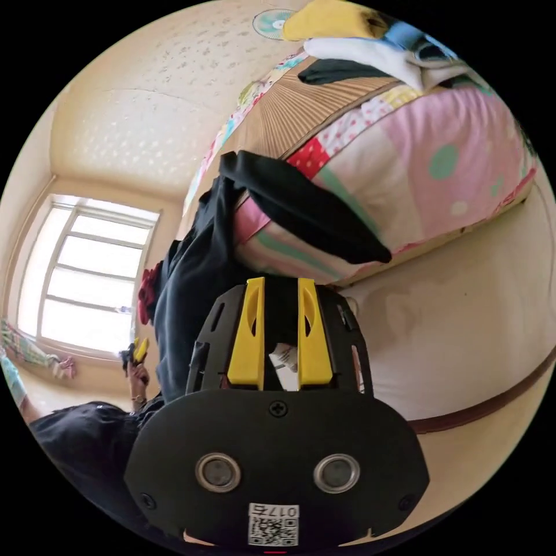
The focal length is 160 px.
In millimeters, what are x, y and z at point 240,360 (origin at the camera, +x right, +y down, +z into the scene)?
(-16, 34, 66)

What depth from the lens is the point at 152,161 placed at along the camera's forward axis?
1.20 meters

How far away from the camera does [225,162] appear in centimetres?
27.4

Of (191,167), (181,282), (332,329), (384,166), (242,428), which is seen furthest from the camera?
(191,167)

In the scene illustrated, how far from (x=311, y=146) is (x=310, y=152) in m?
0.01

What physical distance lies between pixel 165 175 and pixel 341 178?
2239 mm

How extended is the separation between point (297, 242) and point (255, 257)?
104 millimetres

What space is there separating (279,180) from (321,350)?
0.20m

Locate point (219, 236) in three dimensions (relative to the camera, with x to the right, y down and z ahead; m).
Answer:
(-0.111, -0.091, 0.295)

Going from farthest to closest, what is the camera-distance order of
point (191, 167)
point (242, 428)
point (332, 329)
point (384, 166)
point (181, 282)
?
point (191, 167)
point (181, 282)
point (384, 166)
point (332, 329)
point (242, 428)

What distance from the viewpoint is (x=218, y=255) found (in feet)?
1.00

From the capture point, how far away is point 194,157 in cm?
134.1

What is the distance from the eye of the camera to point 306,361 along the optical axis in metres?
0.07

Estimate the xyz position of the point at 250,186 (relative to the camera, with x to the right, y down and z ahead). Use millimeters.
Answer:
(-37, -136, 202)

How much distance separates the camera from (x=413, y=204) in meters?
0.18

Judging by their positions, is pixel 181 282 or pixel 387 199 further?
pixel 181 282

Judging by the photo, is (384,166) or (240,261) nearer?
(384,166)

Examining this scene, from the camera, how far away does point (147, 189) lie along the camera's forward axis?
1498 mm

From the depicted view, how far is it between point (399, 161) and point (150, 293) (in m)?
1.06

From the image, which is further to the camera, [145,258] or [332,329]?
[145,258]

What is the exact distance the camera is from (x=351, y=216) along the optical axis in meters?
0.22

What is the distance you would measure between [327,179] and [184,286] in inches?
11.50

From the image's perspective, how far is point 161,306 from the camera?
33.9 centimetres
